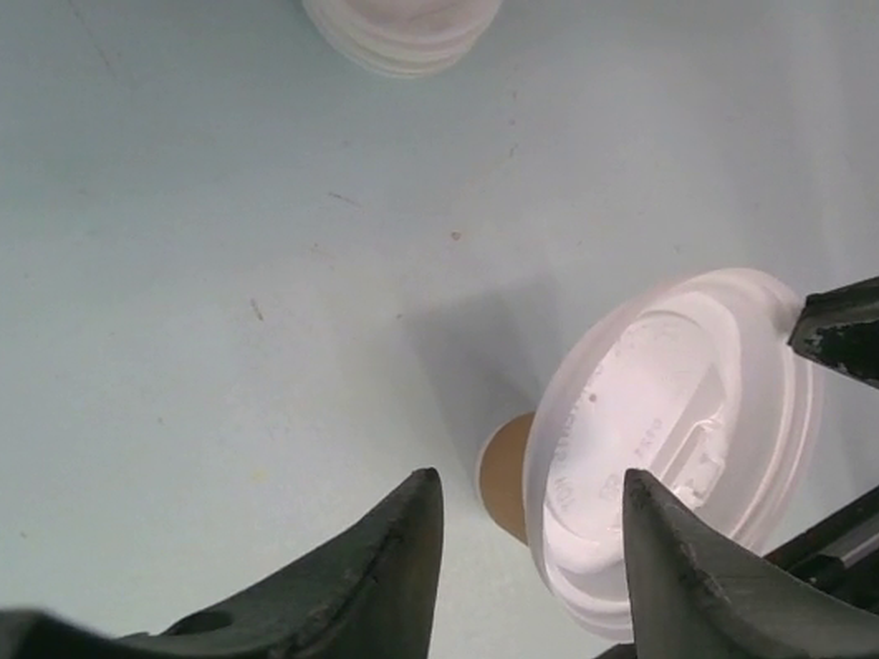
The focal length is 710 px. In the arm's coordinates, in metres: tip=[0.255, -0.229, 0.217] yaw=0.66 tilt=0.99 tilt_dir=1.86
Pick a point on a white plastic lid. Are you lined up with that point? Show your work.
White plastic lid: at (677, 398)
Going straight down, the gripper lands at: (530, 484)
Gap right in the picture ≈ 0.041 m
Gap up in the picture ≈ 0.019 m
Picture right, in the arm's axes = (cos(yaw), sin(yaw)) = (cos(0.66), sin(0.66)) = (0.790, 0.613)
Picture up, in the arm's axes = (-sin(yaw), cos(yaw)) = (-0.613, 0.790)
Move = gap right · picture right + gap up · picture up = 0.041 · (0.790, 0.613) + 0.019 · (-0.613, 0.790) = (0.021, 0.040) m
New position = tip + move = (0.255, -0.229) + (0.021, 0.040) = (0.276, -0.189) m
Distance to move = √(0.021² + 0.040²) = 0.045 m
Lined up (within 0.02 m)? 0.045 ≥ 0.02, so no
